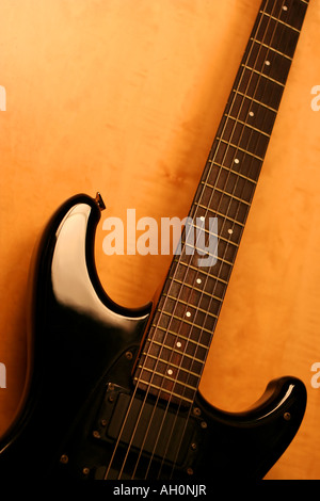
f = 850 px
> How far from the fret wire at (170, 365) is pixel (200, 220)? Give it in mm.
Approximately 142 mm.
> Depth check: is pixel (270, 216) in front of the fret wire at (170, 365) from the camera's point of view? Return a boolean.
False
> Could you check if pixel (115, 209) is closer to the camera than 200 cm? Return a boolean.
True
